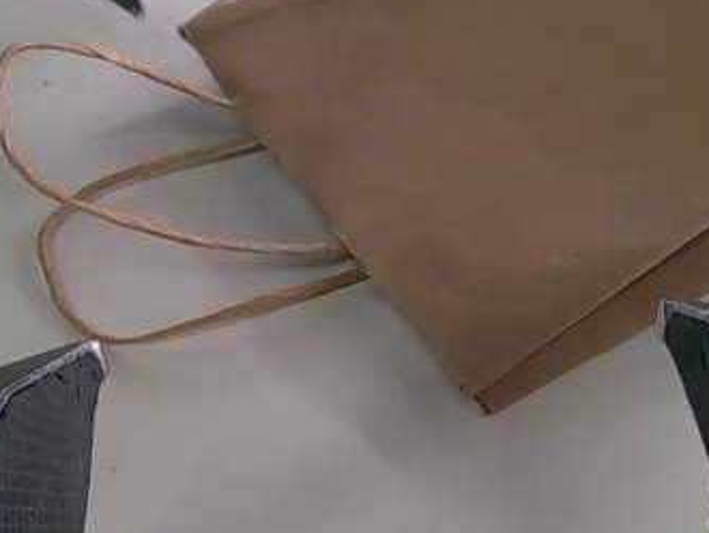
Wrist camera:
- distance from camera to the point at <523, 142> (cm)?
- The depth is 26.7 cm.
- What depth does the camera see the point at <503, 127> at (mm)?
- 272 mm or so.
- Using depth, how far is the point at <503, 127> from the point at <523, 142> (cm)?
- It's about 0.9 cm.
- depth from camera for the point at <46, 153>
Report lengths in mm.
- Depth: 300 mm.
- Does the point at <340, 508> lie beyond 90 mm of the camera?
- yes
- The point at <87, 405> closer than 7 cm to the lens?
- no
